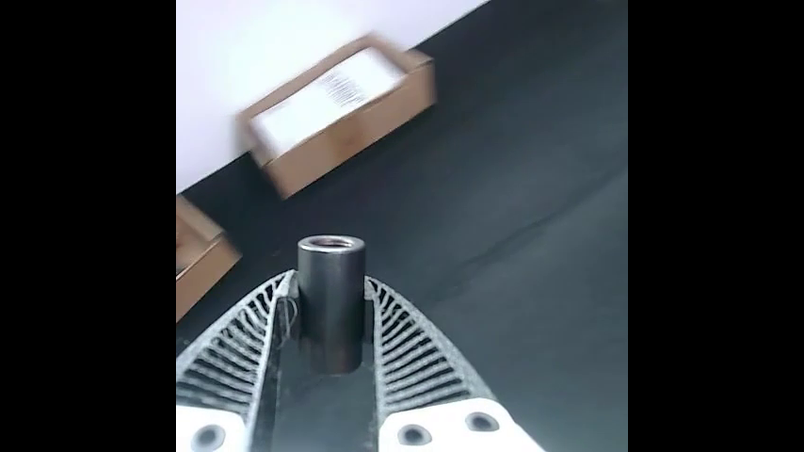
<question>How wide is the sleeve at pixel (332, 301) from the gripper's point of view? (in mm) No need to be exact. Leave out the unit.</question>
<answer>18</answer>
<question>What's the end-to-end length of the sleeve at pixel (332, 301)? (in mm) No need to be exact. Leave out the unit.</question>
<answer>40</answer>
